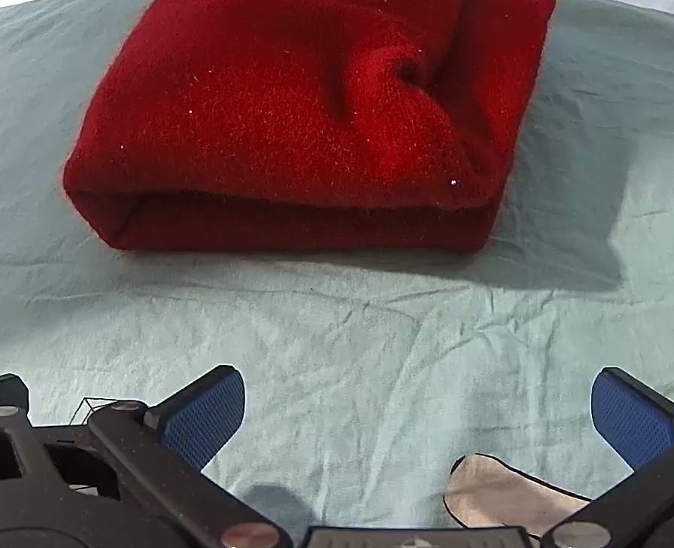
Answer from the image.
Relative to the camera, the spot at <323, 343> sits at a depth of 25.9cm.
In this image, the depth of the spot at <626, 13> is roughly 42.4cm.
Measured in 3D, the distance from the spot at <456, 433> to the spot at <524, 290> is 8.5cm.
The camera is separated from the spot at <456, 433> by 23.0cm.
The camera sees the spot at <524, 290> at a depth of 27.1cm.
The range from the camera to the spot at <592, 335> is 25.5cm.
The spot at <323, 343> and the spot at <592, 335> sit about 13.2cm from each other.
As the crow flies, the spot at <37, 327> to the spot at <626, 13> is 52.5cm.
